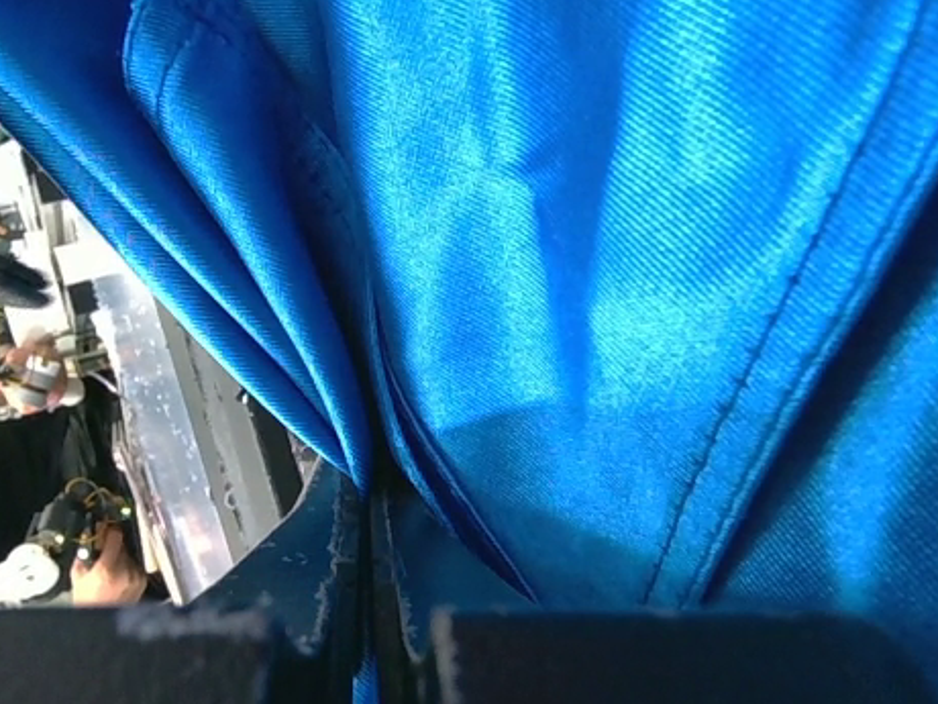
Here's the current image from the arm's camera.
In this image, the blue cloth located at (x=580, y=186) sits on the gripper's right.
